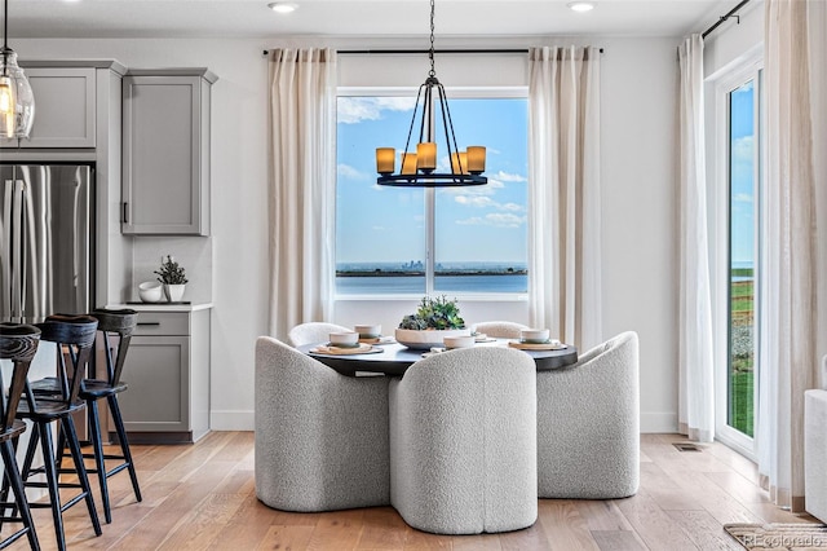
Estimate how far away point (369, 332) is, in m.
4.90
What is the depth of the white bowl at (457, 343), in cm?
415.2
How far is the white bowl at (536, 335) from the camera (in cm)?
443.4
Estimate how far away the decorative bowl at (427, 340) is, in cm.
444.5
